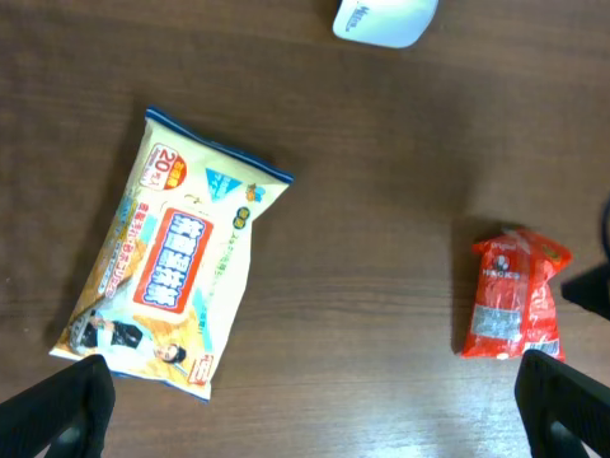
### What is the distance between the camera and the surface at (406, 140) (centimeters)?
43

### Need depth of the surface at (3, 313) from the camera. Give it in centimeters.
35

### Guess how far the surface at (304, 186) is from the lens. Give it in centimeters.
41

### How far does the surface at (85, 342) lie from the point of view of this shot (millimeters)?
338

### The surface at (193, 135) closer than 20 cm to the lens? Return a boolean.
False

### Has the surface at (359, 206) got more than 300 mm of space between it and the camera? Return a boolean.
True

